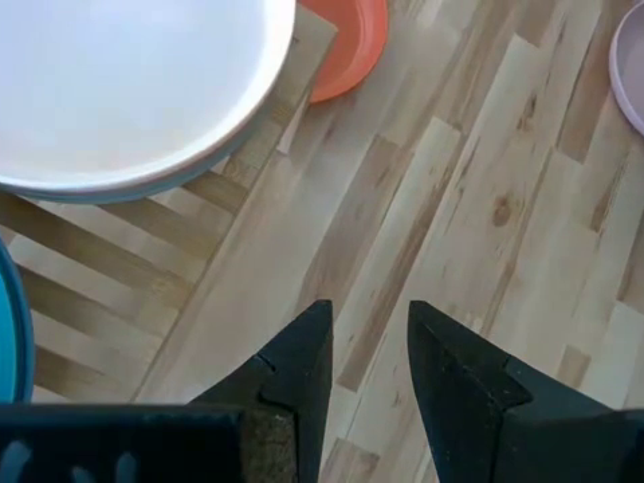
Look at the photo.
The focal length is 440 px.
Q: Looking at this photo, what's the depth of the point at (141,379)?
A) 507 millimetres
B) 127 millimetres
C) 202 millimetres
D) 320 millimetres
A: C) 202 millimetres
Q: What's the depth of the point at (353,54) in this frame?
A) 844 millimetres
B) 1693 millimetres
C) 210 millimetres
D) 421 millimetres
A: D) 421 millimetres
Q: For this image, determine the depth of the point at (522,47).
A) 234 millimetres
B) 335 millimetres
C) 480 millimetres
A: C) 480 millimetres
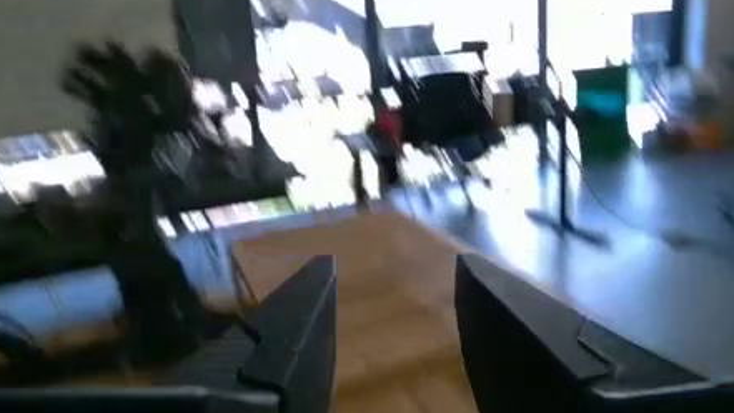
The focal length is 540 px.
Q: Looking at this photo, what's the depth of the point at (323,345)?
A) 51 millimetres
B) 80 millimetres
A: B) 80 millimetres
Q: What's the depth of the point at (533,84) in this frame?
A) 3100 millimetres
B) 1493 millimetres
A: A) 3100 millimetres
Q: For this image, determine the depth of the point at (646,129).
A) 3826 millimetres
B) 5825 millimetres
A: A) 3826 millimetres
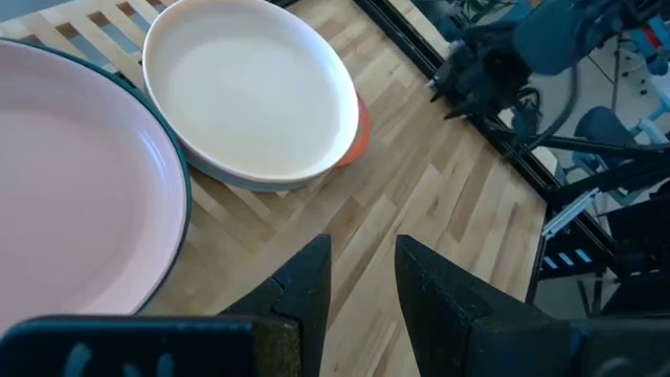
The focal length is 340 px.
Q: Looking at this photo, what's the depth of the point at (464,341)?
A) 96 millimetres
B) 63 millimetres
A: B) 63 millimetres
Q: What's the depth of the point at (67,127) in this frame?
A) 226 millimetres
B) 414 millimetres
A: A) 226 millimetres
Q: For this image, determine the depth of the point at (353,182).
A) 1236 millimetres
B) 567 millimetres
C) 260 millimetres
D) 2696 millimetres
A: B) 567 millimetres
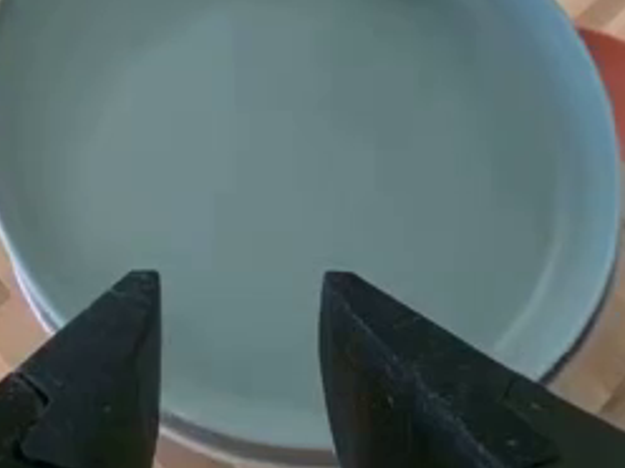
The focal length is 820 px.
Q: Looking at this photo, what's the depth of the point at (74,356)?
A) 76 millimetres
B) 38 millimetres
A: A) 76 millimetres
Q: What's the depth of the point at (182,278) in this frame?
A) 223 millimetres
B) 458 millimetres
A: A) 223 millimetres
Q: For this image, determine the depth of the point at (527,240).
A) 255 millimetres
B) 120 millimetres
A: A) 255 millimetres
